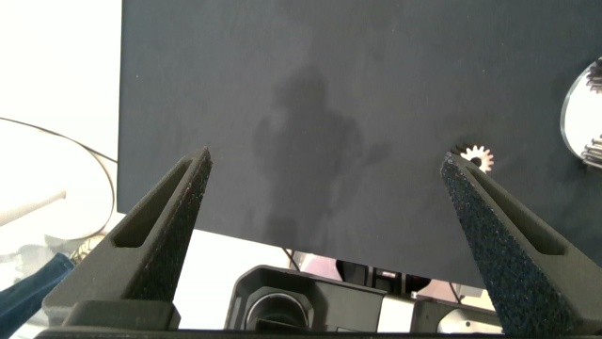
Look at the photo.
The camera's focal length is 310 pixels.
From this vantage point, how far off is the point at (587, 195)? Reply in plain English.

It's about 38 cm away.

From this vantage point, how far off is the point at (423, 249)? Reply in plain English.

It's about 41 cm away.

From this vantage point, how far off is the point at (419, 273)? Reply in plain English.

It's about 42 cm away.

From this vantage point, how far off is the point at (267, 179)? Reply in plain English.

It's about 39 cm away.

From this vantage point, how far off is the point at (341, 131)? Reply in plain English.

It's about 37 cm away.

From this vantage point, how far off is the point at (167, 123)? Reply in plain English.

It's about 37 cm away.

